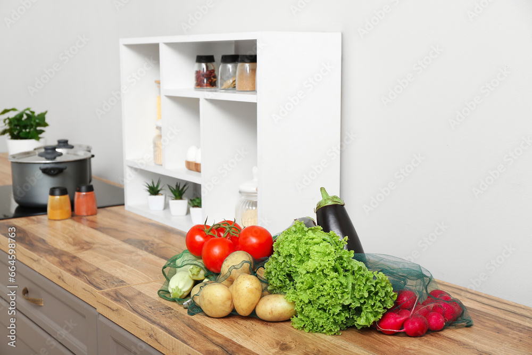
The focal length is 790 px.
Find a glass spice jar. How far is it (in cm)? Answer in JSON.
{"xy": [247, 203], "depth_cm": 189.9}
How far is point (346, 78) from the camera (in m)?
1.841
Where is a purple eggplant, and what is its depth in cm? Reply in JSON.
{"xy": [337, 221], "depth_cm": 147.3}
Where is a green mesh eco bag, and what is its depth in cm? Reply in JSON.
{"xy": [418, 286], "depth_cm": 144.1}
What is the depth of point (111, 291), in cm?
156.9
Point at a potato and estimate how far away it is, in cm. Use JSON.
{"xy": [275, 308], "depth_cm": 141.7}
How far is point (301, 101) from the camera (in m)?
1.783
